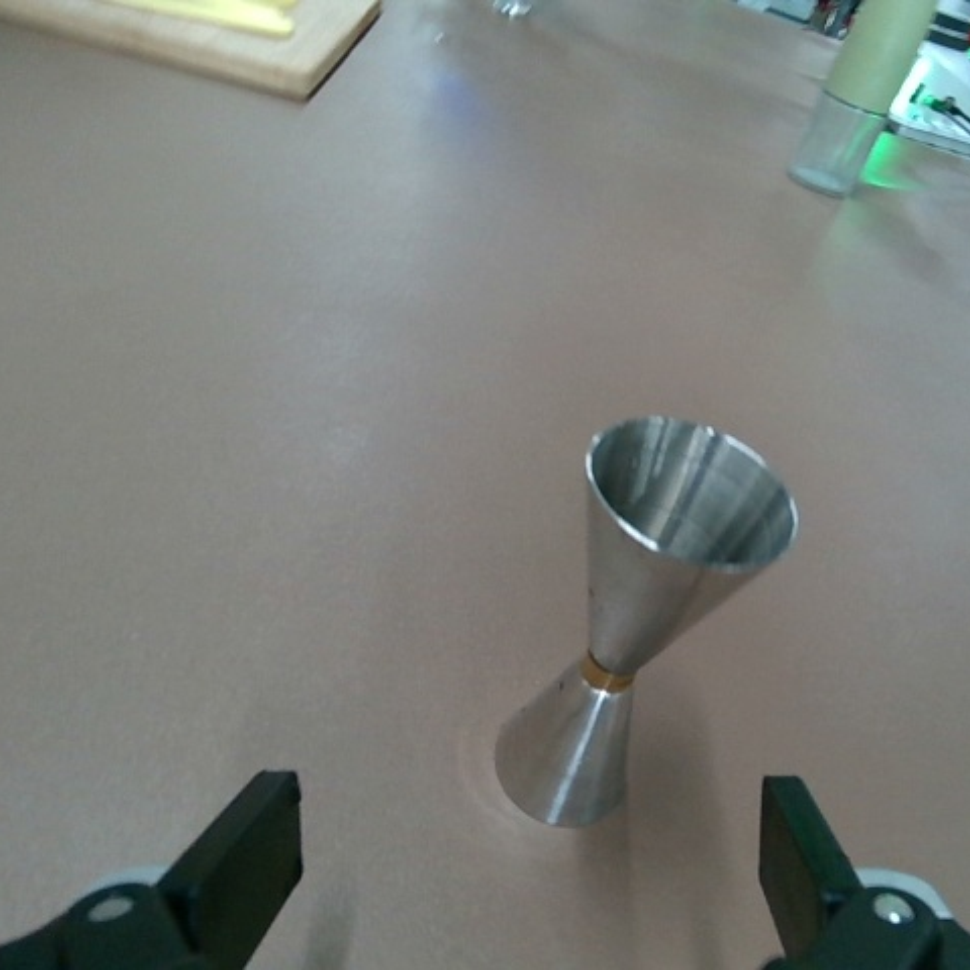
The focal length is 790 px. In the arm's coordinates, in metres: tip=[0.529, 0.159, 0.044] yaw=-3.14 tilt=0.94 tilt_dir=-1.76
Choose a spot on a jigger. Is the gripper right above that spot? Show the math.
Jigger: at (690, 514)
Where the gripper would land: (488, 899)
Gap right in the picture ≈ 0.030 m
Gap up in the picture ≈ 0.057 m
Picture right, in the arm's axes = (cos(yaw), sin(yaw)) = (cos(-3.14), sin(-3.14)) = (-1.000, -0.002)
Picture up, in the arm's axes = (-sin(yaw), cos(yaw)) = (0.002, -1.000)
Move = gap right · picture right + gap up · picture up = 0.030 · (-1.000, -0.002) + 0.057 · (0.002, -1.000) = (-0.030, -0.057) m
New position = tip + move = (0.529, 0.159) + (-0.030, -0.057) = (0.499, 0.102) m
Distance to move = √((-0.030)² + (-0.057)²) = 0.064 m
Lined up (within 0.02 m)? 0.064 ≥ 0.02, so no
